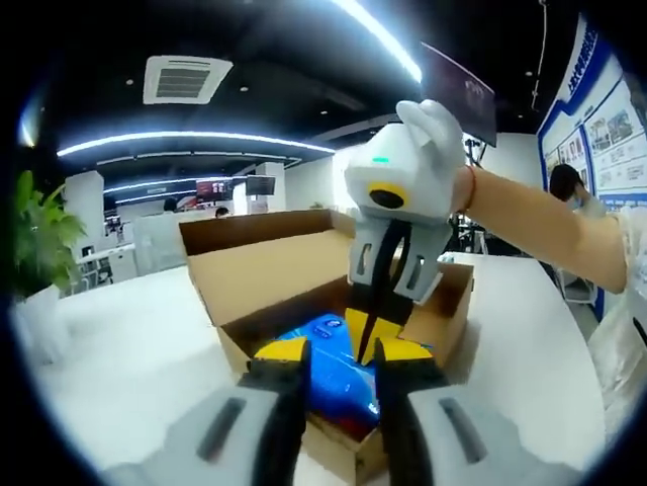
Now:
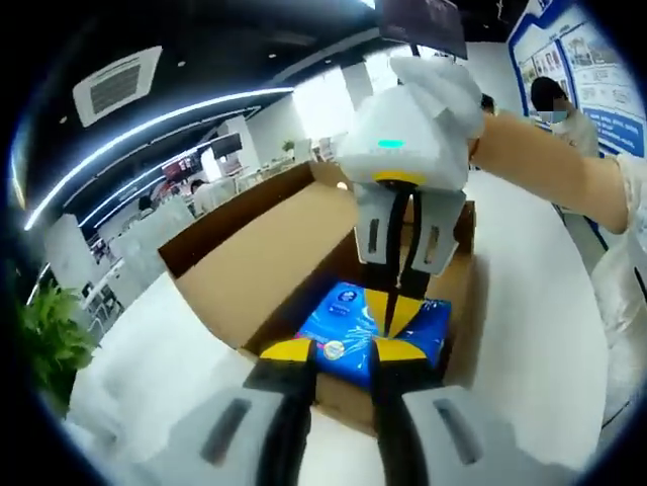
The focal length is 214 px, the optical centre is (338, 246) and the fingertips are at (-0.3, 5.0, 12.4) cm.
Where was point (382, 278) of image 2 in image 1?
[365, 302]
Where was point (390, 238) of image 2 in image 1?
[379, 263]
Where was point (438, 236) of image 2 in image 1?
[422, 265]
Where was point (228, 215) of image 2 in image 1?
[247, 228]
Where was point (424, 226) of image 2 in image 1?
[410, 254]
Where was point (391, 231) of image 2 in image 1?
[381, 257]
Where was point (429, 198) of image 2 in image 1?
[417, 231]
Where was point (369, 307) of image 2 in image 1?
[348, 326]
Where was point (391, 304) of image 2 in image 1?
[370, 324]
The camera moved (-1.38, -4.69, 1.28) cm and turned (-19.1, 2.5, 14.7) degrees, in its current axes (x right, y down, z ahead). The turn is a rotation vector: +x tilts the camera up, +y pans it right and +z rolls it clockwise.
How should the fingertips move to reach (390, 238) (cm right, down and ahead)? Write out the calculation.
Match in image 1: (379, 263)
Lens distortion: small
With the camera's turn undone = (379, 263) rotated by (19.1, -2.5, -14.7) degrees = (364, 181)
Parallax in y = 181 - 238 = -57 px
Pixels from centre = 181 - 246 = -65 px
Depth = (focal length * move down - pixels from centre * move ahead) / parallax = (214 * (-4.69) - (-65) * 1.28) / (-57) = (-1003.66 - (-83.2)) / (-57) = -920.46 / (-57) = 16.1 cm
Right of the camera = (x - centre x) * depth / focal length = (390 - 338) * 16.1 / 214 = 3.9 cm
Down from the camera = (y - centre y) * depth / focal length = (238 - 246) * 16.1 / 214 = -0.6 cm
From the fingertips = (right, down, depth) - fingertips = (3.9, -0.6, 16.1) - (-0.3, 5.0, 12.4) = (4.2, -5.6, 3.7) cm
Between the fingers? no
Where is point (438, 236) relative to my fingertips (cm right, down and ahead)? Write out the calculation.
Match in image 1: (422, 265)
Lens distortion: small
With the camera's turn undone = (422, 265) rotated by (19.1, -2.5, -14.7) degrees = (408, 172)
Parallax in y = 172 - 236 = -64 px
Pixels from centre = 172 - 246 = -74 px
Depth = (focal length * move down - pixels from centre * move ahead) / parallax = (214 * (-4.69) - (-74) * 1.28) / (-64) = (-1003.66 - (-94.72)) / (-64) = -908.94 / (-64) = 14.2 cm
Right of the camera ~ 7.2 cm
Down from the camera ~ -0.7 cm
From the fingertips = (right, down, depth) - fingertips = (7.2, -0.7, 14.2) - (-0.3, 5.0, 12.4) = (7.5, -5.7, 1.8) cm
Between the fingers? no
